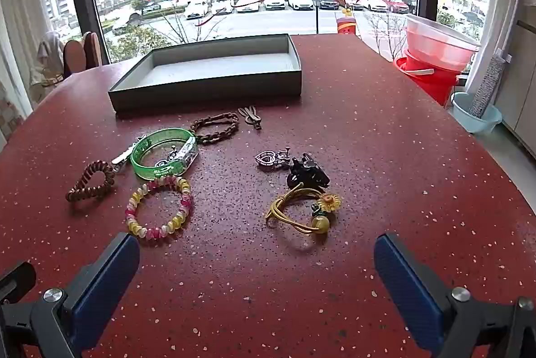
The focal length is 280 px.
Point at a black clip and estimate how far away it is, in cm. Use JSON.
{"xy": [306, 173], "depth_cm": 23.5}
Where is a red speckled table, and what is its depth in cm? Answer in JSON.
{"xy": [398, 163], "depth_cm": 25.6}
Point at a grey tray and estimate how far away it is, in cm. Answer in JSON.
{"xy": [213, 82], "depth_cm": 37.1}
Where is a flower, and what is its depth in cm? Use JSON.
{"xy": [303, 209], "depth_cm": 22.6}
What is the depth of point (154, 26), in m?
1.237
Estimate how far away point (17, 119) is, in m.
1.125
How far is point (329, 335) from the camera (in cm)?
14.3
